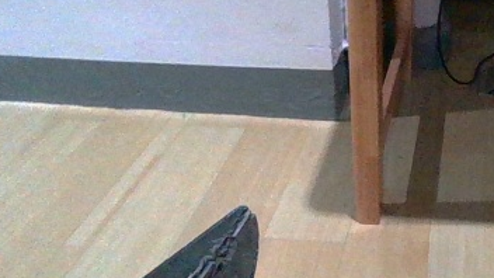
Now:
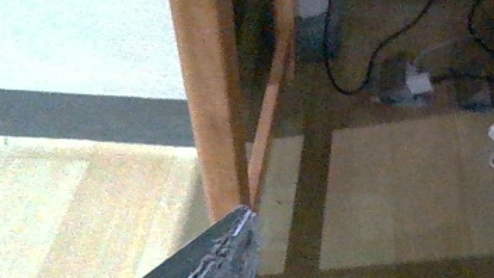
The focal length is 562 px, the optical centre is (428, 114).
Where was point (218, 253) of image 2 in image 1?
on the gripper
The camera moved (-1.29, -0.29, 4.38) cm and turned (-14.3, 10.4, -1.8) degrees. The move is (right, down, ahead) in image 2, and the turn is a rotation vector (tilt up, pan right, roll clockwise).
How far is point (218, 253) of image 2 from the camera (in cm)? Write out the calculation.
Same point in image 1: it moves with the camera, so can't triangulate
Estimated depth ≈ 8.4 cm
